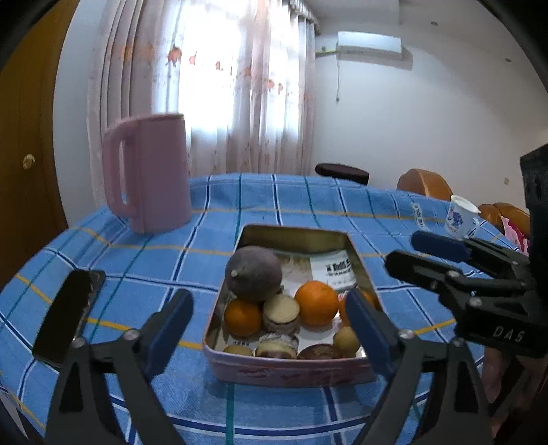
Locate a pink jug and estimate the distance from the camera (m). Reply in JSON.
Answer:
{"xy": [151, 175], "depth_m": 0.304}

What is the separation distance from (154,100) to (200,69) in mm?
386

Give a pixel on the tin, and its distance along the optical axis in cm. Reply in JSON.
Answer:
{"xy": [291, 371], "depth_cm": 12.2}

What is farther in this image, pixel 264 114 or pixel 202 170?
pixel 264 114

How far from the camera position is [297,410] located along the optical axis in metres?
0.117

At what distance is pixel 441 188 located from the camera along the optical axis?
1.124 metres

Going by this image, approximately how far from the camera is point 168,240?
32.0cm

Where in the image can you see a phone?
(67,315)

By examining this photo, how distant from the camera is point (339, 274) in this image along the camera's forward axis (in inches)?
10.33

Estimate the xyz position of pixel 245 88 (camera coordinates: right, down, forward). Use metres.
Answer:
(-0.152, -0.991, 1.175)

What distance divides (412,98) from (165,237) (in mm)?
2823

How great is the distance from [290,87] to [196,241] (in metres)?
2.101

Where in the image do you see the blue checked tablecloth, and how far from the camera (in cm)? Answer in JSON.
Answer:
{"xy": [154, 260], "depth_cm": 26.9}

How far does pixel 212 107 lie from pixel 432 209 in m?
1.252

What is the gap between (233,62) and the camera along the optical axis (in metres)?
1.055

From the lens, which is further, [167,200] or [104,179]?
[167,200]

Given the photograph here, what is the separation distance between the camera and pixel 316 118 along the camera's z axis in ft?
7.671

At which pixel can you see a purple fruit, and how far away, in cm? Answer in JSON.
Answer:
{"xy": [254, 273], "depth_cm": 16.5}

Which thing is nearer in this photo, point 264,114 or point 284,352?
point 284,352

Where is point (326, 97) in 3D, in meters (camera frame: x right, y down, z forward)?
(0.735, -1.733, 2.164)

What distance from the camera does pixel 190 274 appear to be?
9.89 inches

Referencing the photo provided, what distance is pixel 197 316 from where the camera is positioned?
19.7 cm
